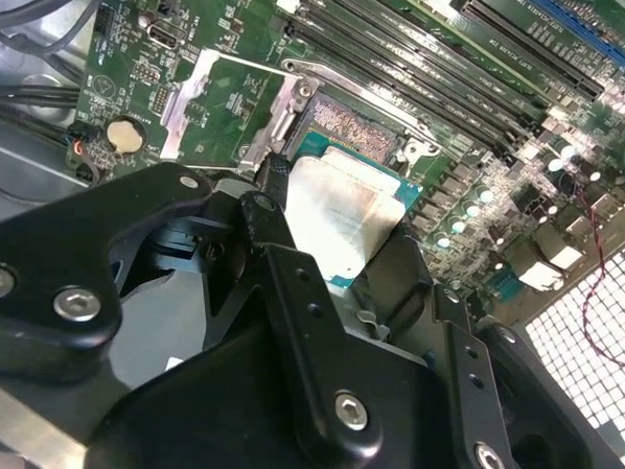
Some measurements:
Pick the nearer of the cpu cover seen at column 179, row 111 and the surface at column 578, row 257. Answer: The cpu cover seen at column 179, row 111
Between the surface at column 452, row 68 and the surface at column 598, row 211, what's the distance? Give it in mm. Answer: 128 mm
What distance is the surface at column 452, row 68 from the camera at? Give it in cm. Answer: 21.3 cm
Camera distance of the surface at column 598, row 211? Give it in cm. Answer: 24.8 cm
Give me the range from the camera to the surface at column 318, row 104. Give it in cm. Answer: 22.3 cm
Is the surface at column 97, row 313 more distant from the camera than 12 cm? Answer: No
